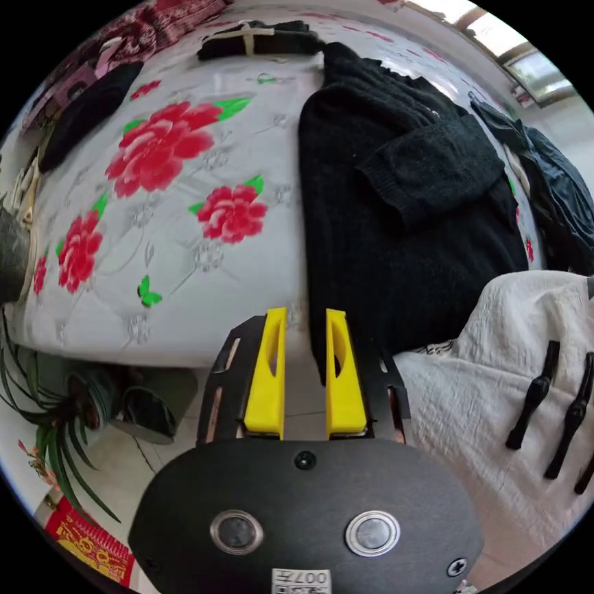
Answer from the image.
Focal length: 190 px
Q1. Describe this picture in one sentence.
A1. A black gripper with yellow fingers faces a dark sweater with one sleeve folded across it, laid on a white cover with a red flower pattern.

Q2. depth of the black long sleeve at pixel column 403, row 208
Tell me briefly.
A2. 18.3 cm.

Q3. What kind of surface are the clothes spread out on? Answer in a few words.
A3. A white floral-patterned cover

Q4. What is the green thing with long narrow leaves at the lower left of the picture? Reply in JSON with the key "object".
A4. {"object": "plant"}

